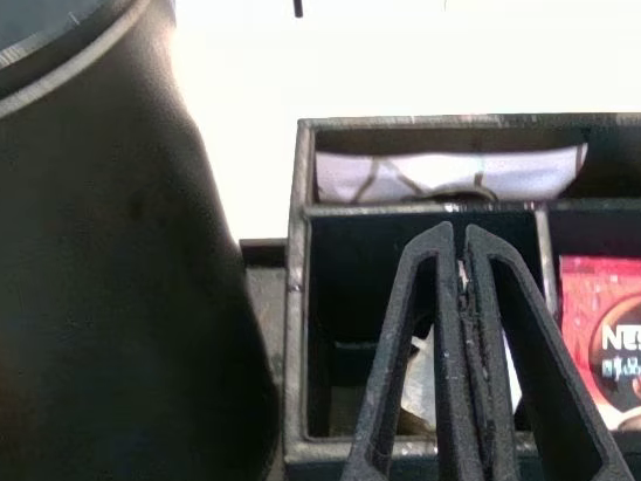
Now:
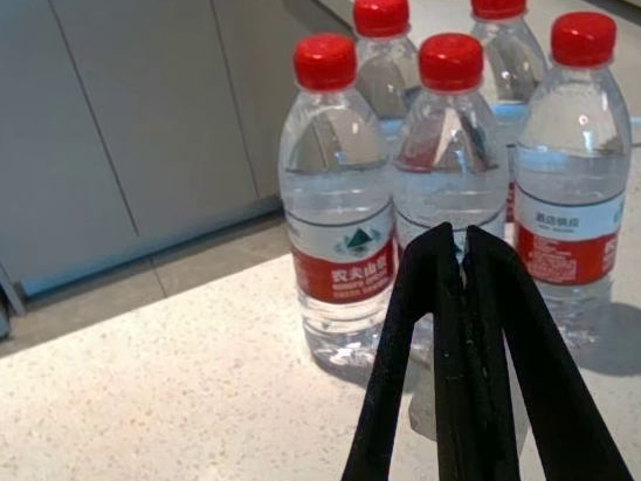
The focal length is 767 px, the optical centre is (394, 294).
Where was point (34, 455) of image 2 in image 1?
[600, 103]
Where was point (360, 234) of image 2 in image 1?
out of view
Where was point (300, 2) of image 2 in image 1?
out of view
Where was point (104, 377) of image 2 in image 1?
out of view
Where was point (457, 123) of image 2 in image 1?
out of view
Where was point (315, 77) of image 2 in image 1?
out of view
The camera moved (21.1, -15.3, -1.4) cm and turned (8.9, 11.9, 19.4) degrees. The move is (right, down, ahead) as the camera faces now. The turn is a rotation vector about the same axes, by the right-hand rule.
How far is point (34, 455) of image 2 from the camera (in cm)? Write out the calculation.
Match in image 1: (600, 103)
Lens distortion: small
Corrected for the turn = (600, 103) rotated by (-8.9, -11.9, -19.4) degrees = (384, 199)
Disparity in x = 384 - 34 = 350 px
Pixels from centre = 384 - 394 = -10 px
Depth = (focal length * move right - pixels from centre * move ahead) / disparity = (767 * 21.1 - (-10) * (-1.4)) / 350 = (16183.7 - 14) / 350 = 16169.7 / 350 = 46.2 cm
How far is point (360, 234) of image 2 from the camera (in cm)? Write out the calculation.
Match in image 1: out of view, so can't triangulate
Estimated depth ~ 42.1 cm
